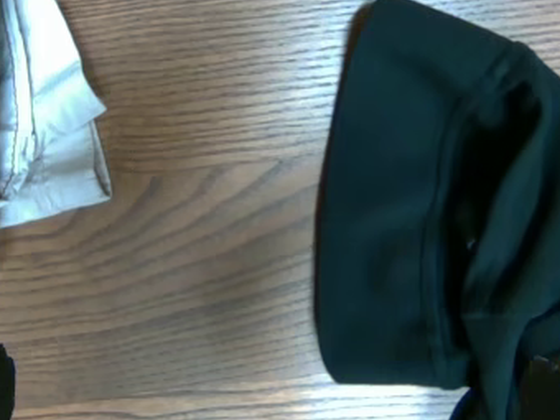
In the depth comparison of pixel (7, 168) and pixel (155, 272), the closer one is pixel (7, 168).
The depth of pixel (498, 40) is 0.224 m.
Measured point to point, pixel (7, 168) and pixel (463, 308) are 0.213 m apart.
The range from the camera to pixel (167, 163) is 0.272 m.
Pixel (541, 226) lies at roughly 0.228 m from the camera.
The real-world distance between pixel (244, 219) and pixel (167, 163) is approximately 0.049 m.
